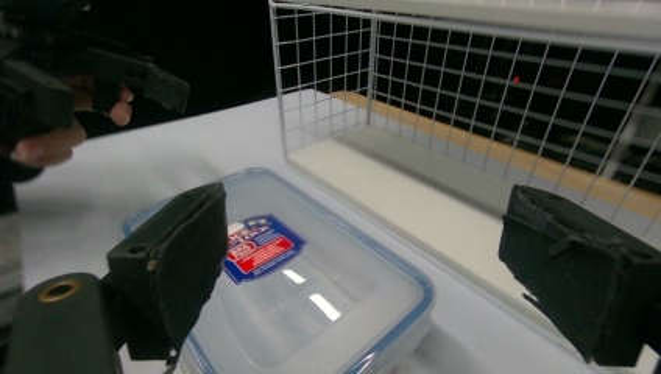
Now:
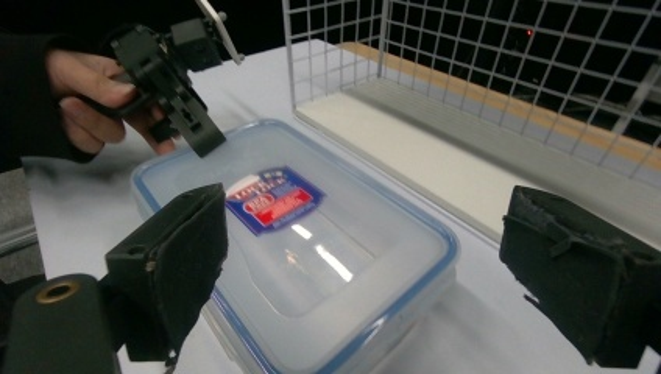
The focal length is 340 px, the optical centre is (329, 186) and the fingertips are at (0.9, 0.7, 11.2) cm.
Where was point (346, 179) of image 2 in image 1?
[328, 226]
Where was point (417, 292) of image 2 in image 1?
[394, 337]
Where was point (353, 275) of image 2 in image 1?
[332, 320]
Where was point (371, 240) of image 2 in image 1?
[352, 285]
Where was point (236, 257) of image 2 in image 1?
[215, 306]
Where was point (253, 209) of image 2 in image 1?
[235, 257]
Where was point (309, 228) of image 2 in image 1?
[292, 274]
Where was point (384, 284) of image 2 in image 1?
[363, 329]
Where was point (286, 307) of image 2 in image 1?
[261, 357]
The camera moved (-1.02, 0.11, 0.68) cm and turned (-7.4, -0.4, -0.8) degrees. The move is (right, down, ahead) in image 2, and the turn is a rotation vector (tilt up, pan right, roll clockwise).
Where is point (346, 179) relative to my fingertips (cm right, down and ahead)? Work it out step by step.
Match in image 1: (328, 226)
Lens distortion: small
Corrected for the turn = (328, 226) rotated by (7.4, 0.4, 0.8) degrees = (330, 182)
Shift in x = 330 − 346 = -16 px
Pixels from centre = 330 − 329 = 1 px
Depth = (focal length × move right − pixels from centre × move ahead) ÷ shift = (340 × (-1.02) − 1 × 0.68) ÷ (-16) = (-346.8 − 0.68) ÷ (-16) = -347.48 ÷ (-16) = 21.7 cm
Right of the camera = (x − centre x) × depth ÷ focal length = (346 − 329) × 21.7 ÷ 340 = 1.1 cm
Down from the camera = (y − centre y) × depth ÷ focal length = (179 − 186) × 21.7 ÷ 340 = -0.4 cm
From the fingertips = (right, down, depth) − fingertips = (1.1, -0.4, 21.7) − (0.9, 0.7, 11.2) = (0.2, -1.1, 10.5) cm
Would closing now pinch that exact spot? no
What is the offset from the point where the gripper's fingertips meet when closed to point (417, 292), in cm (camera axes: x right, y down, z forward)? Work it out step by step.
Match in image 1: (394, 337)
Lens distortion: small
Corrected for the turn = (394, 337) rotated by (7.4, 0.4, 0.8) degrees = (392, 288)
Shift in x = 392 − 417 = -25 px
Pixels from centre = 392 − 329 = 63 px
Depth = (focal length × move right − pixels from centre × move ahead) ÷ shift = (340 × (-1.02) − 63 × 0.68) ÷ (-25) = (-346.8 − 42.84) ÷ (-25) = -389.64 ÷ (-25) = 15.6 cm
Right of the camera = (x − centre x) × depth ÷ focal length = (417 − 329) × 15.6 ÷ 340 = 4.0 cm
Down from the camera = (y − centre y) × depth ÷ focal length = (292 − 186) × 15.6 ÷ 340 = 4.9 cm
From the fingertips = (right, down, depth) − fingertips = (4.0, 4.9, 15.6) − (0.9, 0.7, 11.2) = (3.1, 4.2, 4.4) cm
Would closing now pinch that exact spot? no
